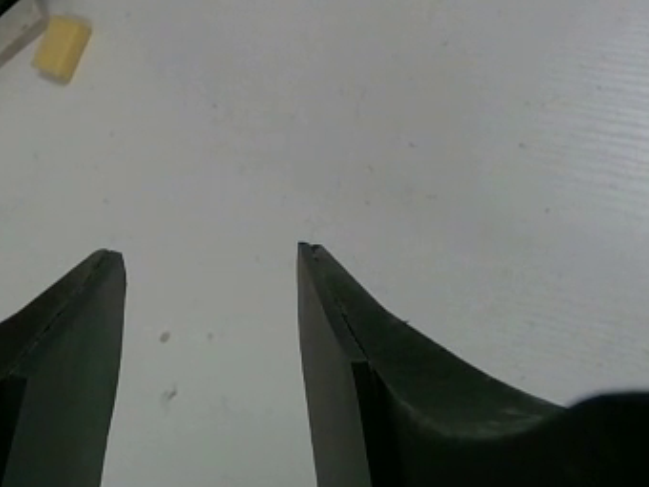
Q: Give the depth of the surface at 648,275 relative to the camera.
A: That's 29.6 cm.
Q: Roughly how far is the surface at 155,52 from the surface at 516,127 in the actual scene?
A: I get 18.7 cm.
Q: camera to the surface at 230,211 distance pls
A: Maybe 35.8 cm.
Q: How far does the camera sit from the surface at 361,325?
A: 10.4 cm or so.
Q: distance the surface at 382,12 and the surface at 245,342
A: It's about 16.3 cm.
